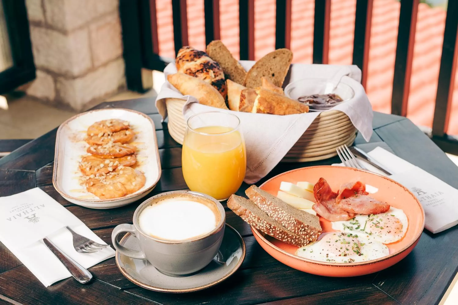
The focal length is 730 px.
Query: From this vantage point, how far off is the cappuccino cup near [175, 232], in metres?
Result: 0.828
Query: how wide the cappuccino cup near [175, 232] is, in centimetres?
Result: 9.7
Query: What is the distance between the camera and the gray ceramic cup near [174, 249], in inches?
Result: 32.0
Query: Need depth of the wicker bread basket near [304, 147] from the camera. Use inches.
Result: 43.8
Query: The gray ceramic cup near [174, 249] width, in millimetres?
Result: 96
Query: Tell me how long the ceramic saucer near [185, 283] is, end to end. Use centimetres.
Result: 14.2
